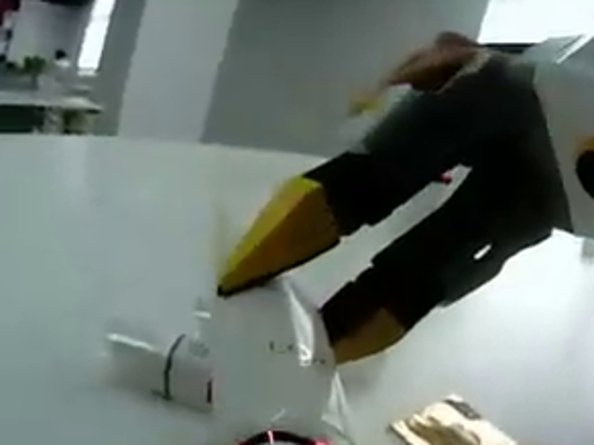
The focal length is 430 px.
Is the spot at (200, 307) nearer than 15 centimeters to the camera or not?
no
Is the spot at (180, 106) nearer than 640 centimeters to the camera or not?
yes
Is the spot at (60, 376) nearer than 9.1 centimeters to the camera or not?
no
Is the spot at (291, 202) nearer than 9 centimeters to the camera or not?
no
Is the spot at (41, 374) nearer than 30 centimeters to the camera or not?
yes
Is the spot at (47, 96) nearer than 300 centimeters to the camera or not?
yes
